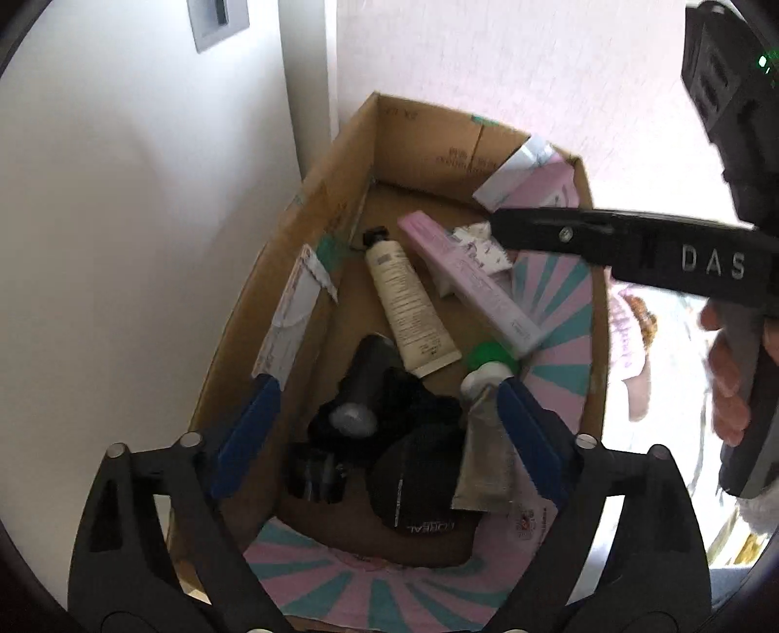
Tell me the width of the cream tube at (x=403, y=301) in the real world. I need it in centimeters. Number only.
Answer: 3.3
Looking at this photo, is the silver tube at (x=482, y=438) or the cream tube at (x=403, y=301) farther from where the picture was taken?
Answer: cream tube
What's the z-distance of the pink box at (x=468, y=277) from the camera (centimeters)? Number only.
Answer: 20.1
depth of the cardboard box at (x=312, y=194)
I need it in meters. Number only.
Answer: 0.138
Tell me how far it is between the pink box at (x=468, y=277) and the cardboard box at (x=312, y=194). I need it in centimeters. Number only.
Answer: 11.7
